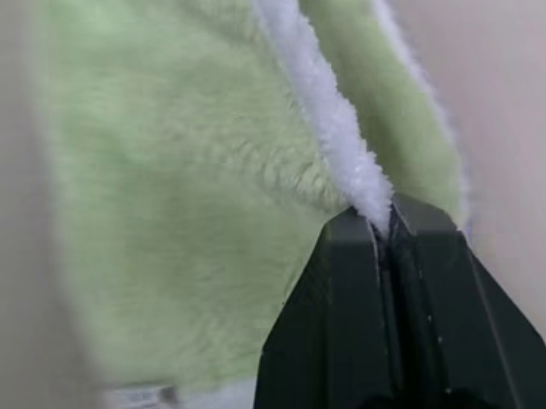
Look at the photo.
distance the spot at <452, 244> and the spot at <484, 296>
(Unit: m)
roughly 0.008 meters
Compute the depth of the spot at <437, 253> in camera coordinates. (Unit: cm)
roughly 7.1 centimeters
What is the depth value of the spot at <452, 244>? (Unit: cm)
roughly 7.2 centimeters
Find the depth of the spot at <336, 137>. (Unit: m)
roughly 0.092 meters
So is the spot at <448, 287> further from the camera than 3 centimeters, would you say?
yes
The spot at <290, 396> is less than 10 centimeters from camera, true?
yes
